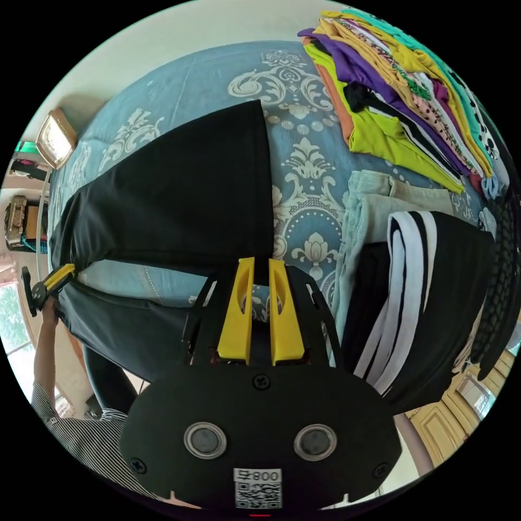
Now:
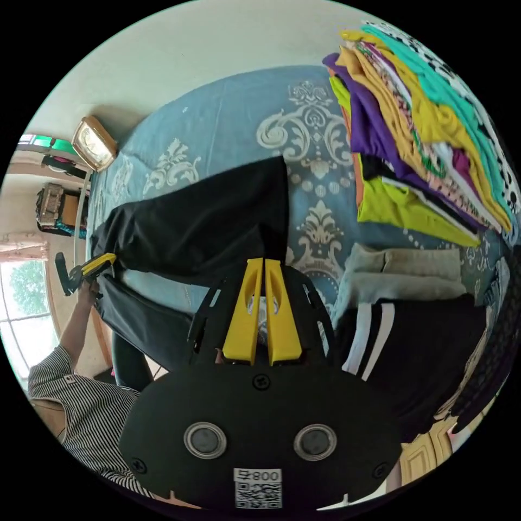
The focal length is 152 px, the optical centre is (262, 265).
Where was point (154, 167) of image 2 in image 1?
[112, 140]
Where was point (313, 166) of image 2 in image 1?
[292, 109]
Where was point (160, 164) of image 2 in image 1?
[119, 136]
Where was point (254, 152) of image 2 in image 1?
[225, 101]
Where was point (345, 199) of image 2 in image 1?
[331, 136]
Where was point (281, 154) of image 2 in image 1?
[256, 99]
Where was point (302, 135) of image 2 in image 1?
[277, 86]
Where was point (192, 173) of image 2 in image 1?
[153, 133]
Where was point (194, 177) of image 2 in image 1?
[155, 135]
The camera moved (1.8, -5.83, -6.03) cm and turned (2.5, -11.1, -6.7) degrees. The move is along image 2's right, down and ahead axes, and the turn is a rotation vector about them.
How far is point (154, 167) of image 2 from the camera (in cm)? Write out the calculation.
Match in image 1: (112, 140)
Lens distortion: too large to triangulate
Depth ~ 31.9 cm
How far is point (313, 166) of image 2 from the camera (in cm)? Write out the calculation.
Match in image 1: (292, 109)
Lens distortion: too large to triangulate
Depth ~ 20.9 cm
